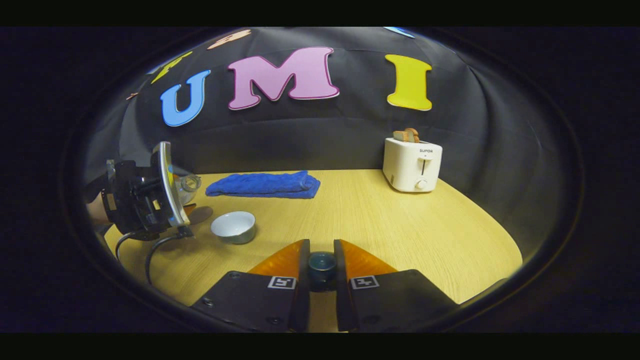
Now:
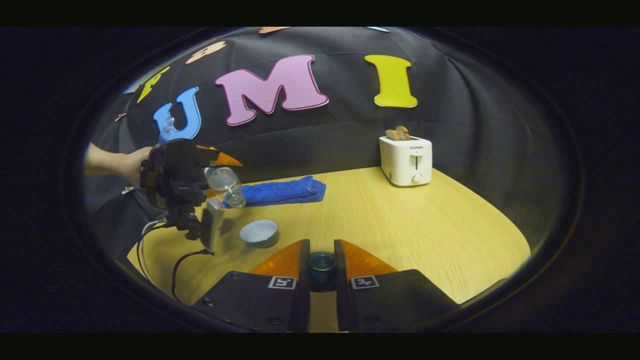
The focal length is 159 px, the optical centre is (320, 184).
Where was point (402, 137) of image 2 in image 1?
[411, 140]
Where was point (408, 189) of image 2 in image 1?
[409, 196]
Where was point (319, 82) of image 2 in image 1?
[332, 75]
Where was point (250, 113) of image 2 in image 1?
[254, 98]
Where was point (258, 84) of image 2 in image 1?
[270, 71]
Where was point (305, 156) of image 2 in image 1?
[304, 149]
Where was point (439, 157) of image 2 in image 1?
[445, 166]
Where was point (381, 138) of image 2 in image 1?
[388, 139]
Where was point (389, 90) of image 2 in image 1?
[404, 91]
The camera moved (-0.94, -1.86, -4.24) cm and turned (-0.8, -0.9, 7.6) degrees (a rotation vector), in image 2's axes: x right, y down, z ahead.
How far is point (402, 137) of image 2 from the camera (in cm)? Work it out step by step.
In image 1: (411, 140)
Lens distortion: too large to triangulate
Depth ~ 42.9 cm
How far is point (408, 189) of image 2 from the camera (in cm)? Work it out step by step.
In image 1: (409, 196)
Lens distortion: too large to triangulate
Depth ~ 42.6 cm
